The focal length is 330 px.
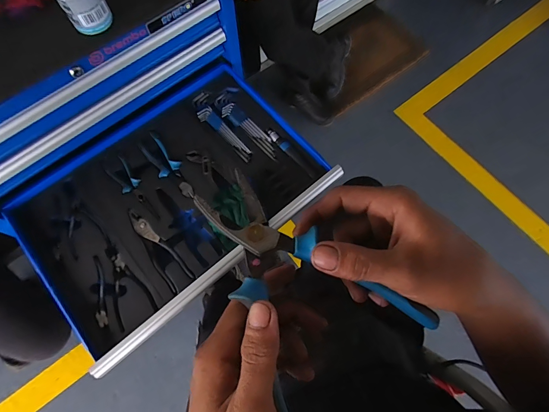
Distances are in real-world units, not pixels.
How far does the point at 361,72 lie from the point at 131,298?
164.2cm

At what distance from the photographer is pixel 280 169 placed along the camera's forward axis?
2.474 feet

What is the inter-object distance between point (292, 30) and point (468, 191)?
1.088 metres

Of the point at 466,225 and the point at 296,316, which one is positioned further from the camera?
the point at 466,225

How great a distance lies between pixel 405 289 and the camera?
0.226m

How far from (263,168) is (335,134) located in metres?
0.981

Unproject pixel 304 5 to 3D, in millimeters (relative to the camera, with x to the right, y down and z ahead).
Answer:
(108, -725, 1196)

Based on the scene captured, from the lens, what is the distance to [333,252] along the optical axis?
0.228 meters

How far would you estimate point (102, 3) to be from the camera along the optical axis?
0.541 metres

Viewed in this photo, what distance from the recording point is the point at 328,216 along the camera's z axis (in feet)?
0.879

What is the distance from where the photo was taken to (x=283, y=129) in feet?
2.539

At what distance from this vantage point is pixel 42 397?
120.2cm

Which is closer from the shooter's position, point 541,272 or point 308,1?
point 308,1

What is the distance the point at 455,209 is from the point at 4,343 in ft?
6.085

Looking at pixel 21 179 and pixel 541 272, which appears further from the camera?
pixel 541 272

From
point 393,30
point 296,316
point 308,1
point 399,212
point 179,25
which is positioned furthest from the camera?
point 393,30

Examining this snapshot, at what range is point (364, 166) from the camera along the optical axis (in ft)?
5.628

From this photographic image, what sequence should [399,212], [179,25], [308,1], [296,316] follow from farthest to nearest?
1. [308,1]
2. [179,25]
3. [296,316]
4. [399,212]

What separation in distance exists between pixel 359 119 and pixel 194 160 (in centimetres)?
113.6

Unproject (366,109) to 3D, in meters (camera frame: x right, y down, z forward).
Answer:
(0.452, -0.475, 1.630)

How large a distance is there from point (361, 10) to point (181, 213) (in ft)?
5.608

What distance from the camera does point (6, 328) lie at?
91.4 cm

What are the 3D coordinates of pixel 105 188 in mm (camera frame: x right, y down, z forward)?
(-373, -40, 732)
